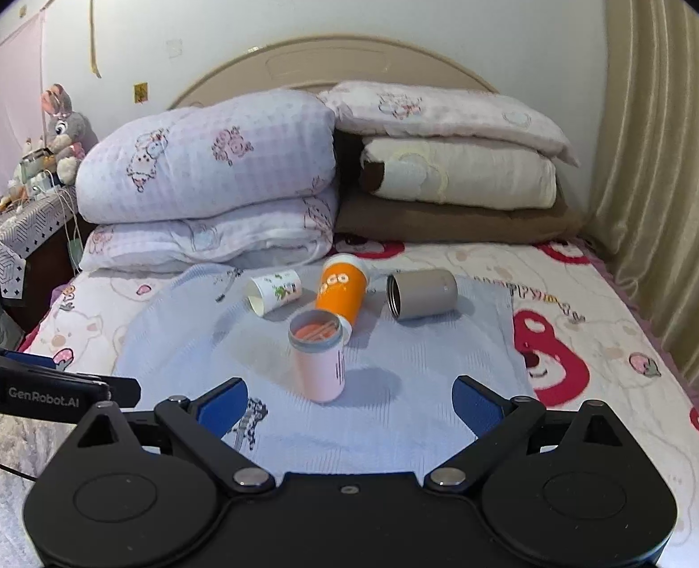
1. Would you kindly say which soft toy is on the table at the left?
A grey plush toy with long, rabbit-like ears is on the table.
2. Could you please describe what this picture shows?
A black gripper with blue pads is in front of a bed, where several cup-like containers rest on a light blue cloth with stacked pillows and folded bedding behind them.
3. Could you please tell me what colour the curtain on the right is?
The curtain is beige.
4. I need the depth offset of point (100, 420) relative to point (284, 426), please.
about -31.7 centimetres
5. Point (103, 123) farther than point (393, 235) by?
about 27.1 centimetres
